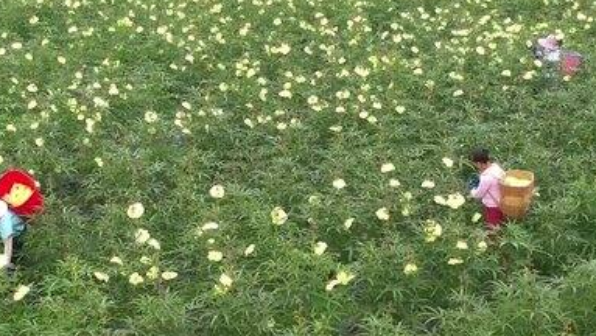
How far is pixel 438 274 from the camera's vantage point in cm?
584

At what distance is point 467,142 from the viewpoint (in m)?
7.53

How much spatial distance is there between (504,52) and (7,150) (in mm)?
5435

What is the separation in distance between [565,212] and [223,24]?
5.37m

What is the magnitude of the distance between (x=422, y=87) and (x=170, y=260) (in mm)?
3841

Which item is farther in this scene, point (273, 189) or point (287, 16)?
point (287, 16)

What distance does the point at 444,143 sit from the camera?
7273 millimetres

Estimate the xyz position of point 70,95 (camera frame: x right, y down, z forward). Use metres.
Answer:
(-2.27, -0.72, 8.14)

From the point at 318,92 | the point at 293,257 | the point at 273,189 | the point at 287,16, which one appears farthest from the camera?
the point at 287,16

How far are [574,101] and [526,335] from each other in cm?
357

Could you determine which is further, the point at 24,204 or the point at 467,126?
the point at 467,126

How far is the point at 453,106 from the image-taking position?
827cm

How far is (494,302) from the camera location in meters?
5.61

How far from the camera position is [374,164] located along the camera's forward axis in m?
6.92

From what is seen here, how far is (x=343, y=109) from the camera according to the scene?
7.73 metres

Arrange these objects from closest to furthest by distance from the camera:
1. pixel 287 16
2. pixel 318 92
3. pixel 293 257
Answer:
pixel 293 257, pixel 318 92, pixel 287 16

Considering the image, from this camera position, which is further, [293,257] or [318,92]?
[318,92]

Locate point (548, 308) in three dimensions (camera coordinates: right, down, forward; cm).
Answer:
(151, 85, 517)

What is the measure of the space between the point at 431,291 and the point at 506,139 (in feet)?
7.65

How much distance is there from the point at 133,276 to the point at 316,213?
1597 mm

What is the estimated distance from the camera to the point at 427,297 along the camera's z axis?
5.68m

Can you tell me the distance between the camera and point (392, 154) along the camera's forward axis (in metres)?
7.00

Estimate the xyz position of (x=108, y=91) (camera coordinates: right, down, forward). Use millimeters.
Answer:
(-1894, -769, 8148)
